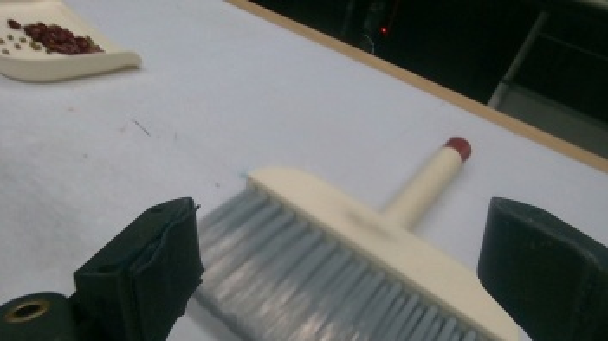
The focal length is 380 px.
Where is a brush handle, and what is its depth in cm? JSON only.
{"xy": [406, 210], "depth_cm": 23.0}
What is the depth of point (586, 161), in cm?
41.6
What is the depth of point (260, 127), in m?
0.300
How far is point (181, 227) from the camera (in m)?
0.086
